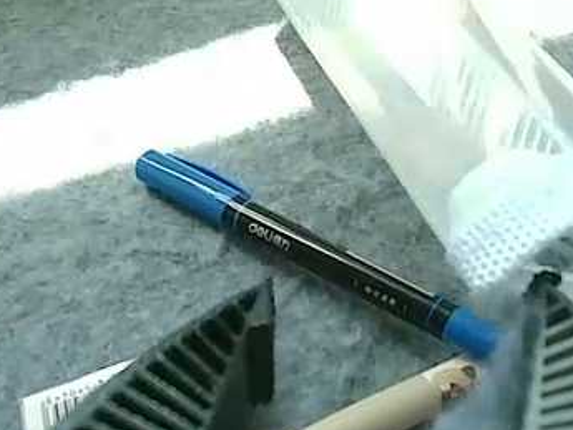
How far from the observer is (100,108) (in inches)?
10.83

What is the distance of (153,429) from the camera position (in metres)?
0.097

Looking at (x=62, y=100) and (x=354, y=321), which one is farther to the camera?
(x=62, y=100)

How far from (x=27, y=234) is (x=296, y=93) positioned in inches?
4.07

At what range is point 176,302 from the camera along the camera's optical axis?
0.223m

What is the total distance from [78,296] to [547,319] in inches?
6.18

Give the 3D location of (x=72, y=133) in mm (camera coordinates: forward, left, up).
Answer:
(269, 77, 29)

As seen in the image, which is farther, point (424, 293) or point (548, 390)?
point (424, 293)

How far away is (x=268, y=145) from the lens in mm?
255

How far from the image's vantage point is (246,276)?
225 mm

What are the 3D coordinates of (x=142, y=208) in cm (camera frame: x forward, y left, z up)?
(24.5, 4.7, 0.2)

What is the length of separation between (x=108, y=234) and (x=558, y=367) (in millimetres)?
169

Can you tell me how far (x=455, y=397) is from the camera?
0.194 m

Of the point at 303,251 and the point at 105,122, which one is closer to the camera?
the point at 303,251

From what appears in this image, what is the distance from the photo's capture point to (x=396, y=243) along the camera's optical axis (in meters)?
0.226

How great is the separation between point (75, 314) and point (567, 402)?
164 mm

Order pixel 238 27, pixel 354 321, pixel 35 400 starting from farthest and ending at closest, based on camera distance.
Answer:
pixel 238 27
pixel 354 321
pixel 35 400

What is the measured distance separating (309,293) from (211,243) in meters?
0.036

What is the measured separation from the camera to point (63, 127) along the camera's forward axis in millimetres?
271

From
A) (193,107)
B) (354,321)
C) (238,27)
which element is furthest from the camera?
(238,27)

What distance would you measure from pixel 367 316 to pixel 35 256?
107 mm

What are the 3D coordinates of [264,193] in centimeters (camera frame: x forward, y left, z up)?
(24.3, 0.7, 0.7)

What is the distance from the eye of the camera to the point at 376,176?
0.242 meters
